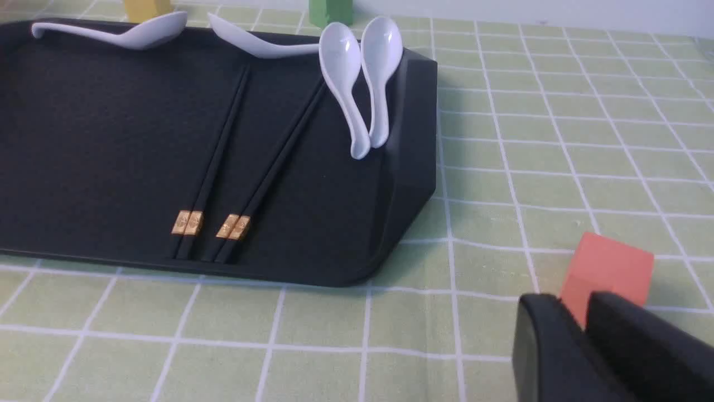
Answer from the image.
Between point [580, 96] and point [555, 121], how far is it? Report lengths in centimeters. 5.1 cm
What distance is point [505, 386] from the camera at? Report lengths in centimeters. 23.5 cm
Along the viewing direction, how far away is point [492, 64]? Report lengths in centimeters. 46.7 cm
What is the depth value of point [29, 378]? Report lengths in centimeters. 22.8 cm
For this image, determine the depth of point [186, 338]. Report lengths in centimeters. 24.7 cm
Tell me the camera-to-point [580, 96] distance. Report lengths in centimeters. 43.1 cm
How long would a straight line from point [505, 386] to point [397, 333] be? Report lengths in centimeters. 5.5 cm
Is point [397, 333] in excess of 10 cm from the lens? yes
